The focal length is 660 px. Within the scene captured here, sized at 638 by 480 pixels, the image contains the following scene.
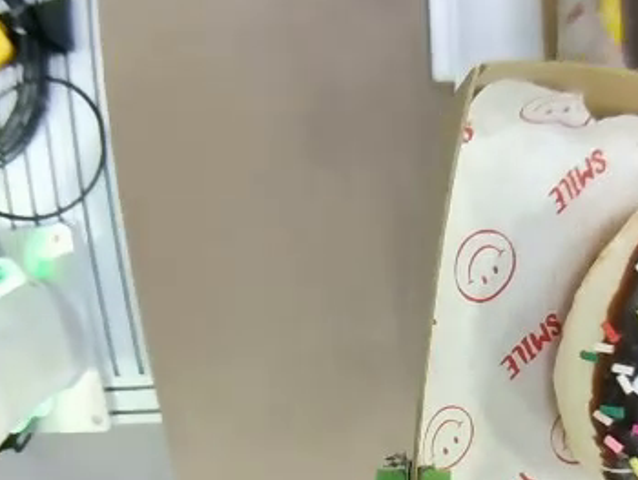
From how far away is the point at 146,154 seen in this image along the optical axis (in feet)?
1.614

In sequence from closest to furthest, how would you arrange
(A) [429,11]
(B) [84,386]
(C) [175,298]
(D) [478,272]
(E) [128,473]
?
1. (D) [478,272]
2. (A) [429,11]
3. (C) [175,298]
4. (B) [84,386]
5. (E) [128,473]

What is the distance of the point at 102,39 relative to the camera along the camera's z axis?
47.3cm

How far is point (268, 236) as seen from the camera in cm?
50.2

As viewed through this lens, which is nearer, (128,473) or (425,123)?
(425,123)

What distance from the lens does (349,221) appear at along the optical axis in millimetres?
496

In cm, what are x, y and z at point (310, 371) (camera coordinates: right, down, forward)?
(-0.7, 10.6, 52.8)

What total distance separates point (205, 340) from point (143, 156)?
0.508 ft

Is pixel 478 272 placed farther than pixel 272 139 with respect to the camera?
No

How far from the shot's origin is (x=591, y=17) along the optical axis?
43.5 cm

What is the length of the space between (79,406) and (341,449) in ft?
1.086

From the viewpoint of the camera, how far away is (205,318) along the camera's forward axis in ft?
1.712

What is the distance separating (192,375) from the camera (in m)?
0.535

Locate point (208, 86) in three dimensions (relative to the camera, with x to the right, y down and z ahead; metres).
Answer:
(-0.082, -0.114, 0.477)

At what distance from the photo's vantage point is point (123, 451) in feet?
5.323

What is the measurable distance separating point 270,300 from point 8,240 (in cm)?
33.3

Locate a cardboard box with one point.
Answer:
(527,318)

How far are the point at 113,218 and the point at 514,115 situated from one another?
1.821 ft
